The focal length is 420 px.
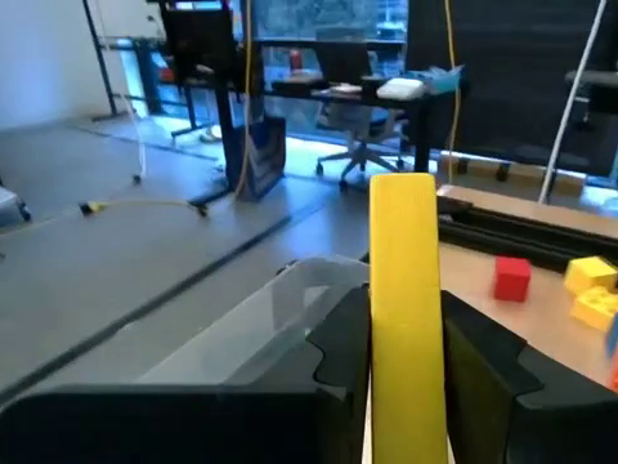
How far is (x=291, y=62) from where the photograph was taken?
8.061 feet

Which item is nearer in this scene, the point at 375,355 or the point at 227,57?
the point at 375,355

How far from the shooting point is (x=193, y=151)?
380.9 cm

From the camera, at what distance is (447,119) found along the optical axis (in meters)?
2.302

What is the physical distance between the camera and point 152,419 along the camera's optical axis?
3.7 centimetres

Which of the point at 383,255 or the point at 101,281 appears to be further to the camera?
the point at 101,281

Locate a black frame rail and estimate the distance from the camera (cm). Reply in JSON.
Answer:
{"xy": [552, 232], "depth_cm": 45.2}

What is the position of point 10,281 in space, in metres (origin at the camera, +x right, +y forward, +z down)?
(-1.390, 2.081, 0.233)

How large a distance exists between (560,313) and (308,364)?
0.368 m

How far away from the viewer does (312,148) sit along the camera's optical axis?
3.531 meters

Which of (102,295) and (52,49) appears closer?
(102,295)

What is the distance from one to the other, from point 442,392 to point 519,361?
0.023m

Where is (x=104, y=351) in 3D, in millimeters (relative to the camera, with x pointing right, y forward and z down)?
(-749, 1606, 441)

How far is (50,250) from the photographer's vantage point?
2.335 m

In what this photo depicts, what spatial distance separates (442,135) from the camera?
7.920 feet

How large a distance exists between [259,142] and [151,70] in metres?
2.328

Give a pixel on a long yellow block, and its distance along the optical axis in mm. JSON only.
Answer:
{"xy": [403, 258], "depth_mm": 91}

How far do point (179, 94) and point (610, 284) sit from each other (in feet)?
14.917

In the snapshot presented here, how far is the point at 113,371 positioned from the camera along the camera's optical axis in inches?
59.32
